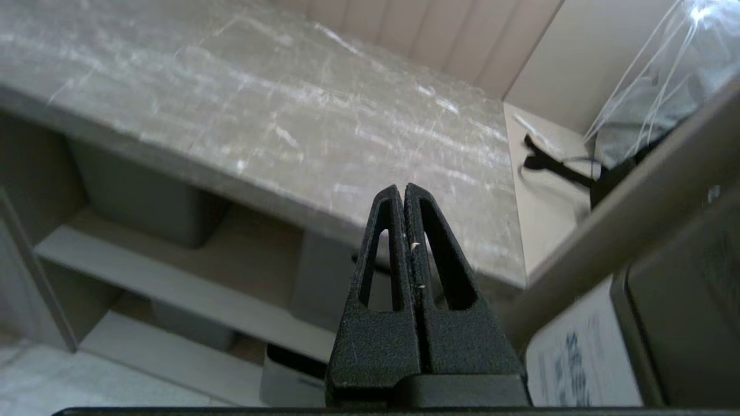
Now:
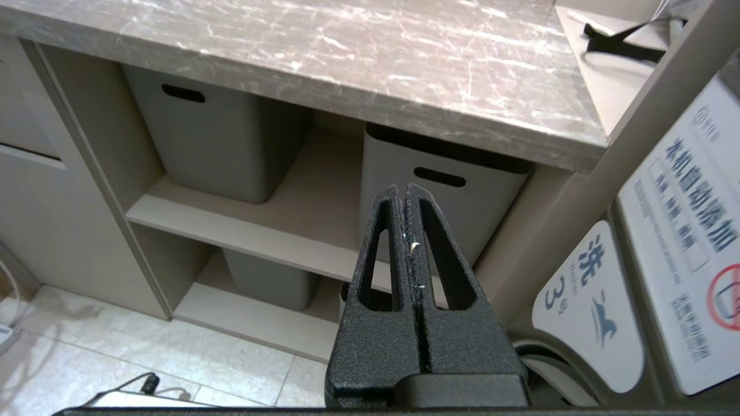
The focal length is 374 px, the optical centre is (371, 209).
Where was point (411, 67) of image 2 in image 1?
[358, 176]
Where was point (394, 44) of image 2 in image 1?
[346, 143]
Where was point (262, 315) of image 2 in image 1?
[181, 353]
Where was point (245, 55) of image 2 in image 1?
[189, 146]
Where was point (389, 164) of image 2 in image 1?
[328, 247]
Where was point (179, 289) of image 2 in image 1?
[89, 318]
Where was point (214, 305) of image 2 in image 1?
[128, 339]
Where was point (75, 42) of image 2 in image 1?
out of view
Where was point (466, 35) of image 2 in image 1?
[417, 134]
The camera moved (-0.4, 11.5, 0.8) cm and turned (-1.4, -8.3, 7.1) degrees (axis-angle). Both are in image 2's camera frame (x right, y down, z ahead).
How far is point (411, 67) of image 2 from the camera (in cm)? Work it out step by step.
Match in image 1: (358, 176)
Lens distortion: small
With the camera's turn undone = (358, 176) rotated by (1.4, 8.3, -7.1) degrees = (408, 165)
Disparity in y = 165 - 67 = 98 px
Pixels from centre = 165 - 209 = -44 px
Depth = (focal length · move down - pixels from centre · move ahead) / disparity = (374 · 11.5 - (-44) · 0.8) / 98 = (4301 - (-35.2)) / 98 = 4336.2 / 98 = 44.2 cm
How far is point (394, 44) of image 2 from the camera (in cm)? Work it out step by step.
Match in image 1: (346, 143)
Lens distortion: small
With the camera's turn undone = (346, 143) rotated by (1.4, 8.3, -7.1) degrees = (392, 134)
Disparity in y = 134 - 44 = 90 px
Pixels from centre = 134 - 209 = -75 px
Depth = (focal length · move down - pixels from centre · move ahead) / disparity = (374 · 11.5 - (-75) · 0.8) / 90 = (4301 - (-60)) / 90 = 4361 / 90 = 48.5 cm
